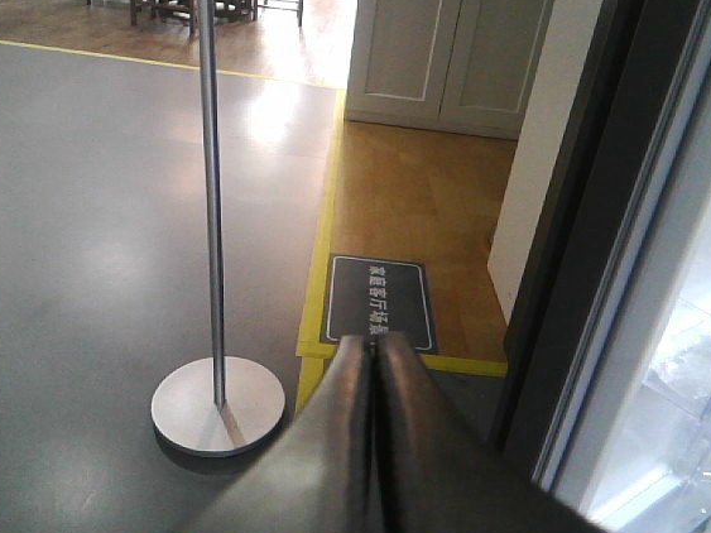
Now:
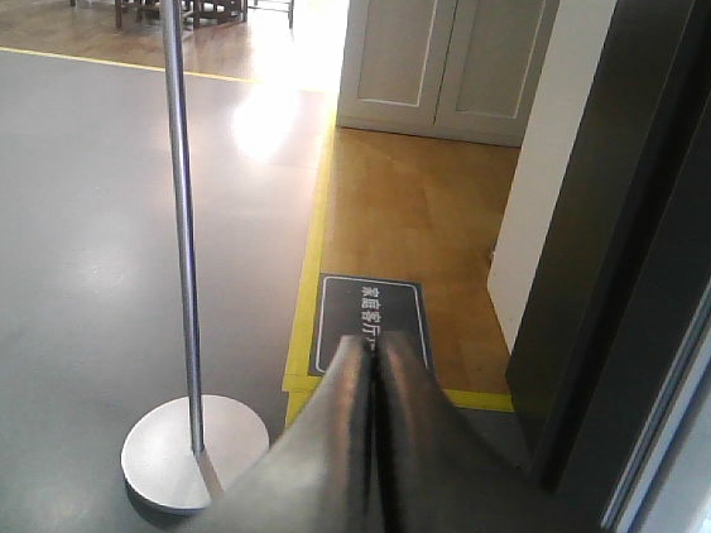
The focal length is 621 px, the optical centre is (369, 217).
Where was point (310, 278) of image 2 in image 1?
[320, 258]
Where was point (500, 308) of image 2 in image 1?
[499, 286]
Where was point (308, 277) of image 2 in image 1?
[319, 256]
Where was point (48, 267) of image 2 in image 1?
[76, 244]
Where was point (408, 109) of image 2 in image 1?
[414, 103]
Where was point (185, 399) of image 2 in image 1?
[208, 360]
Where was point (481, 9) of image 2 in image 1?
[485, 7]
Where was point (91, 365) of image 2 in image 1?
[120, 331]
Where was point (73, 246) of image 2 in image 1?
[99, 227]
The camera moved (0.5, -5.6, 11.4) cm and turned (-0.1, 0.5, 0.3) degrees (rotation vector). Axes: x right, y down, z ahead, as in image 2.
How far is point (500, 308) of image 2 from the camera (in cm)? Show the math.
Same point in image 1: (499, 286)
Lens distortion: small
Without the rotation = (499, 286) rotated by (0.1, -0.5, -0.3) degrees = (494, 284)
Disparity in y = 284 - 308 = -24 px
Pixels from centre = 284 - 217 = 67 px
Depth = (focal length * move down - pixels from centre * move ahead) / disparity = (621 * (-5.6) - 67 * 11.4) / (-24) = (-3477.6 - 763.8) / (-24) = -4241.4 / (-24) = 176.7 cm
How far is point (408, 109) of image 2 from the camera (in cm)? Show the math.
Same point in image 1: (414, 103)
Lens distortion: small
Without the rotation = (414, 103) rotated by (0.1, -0.5, -0.3) degrees = (408, 102)
Disparity in y = 102 - 109 = -7 px, too small to triangulate
Depth by eye ≈ 300.6 cm
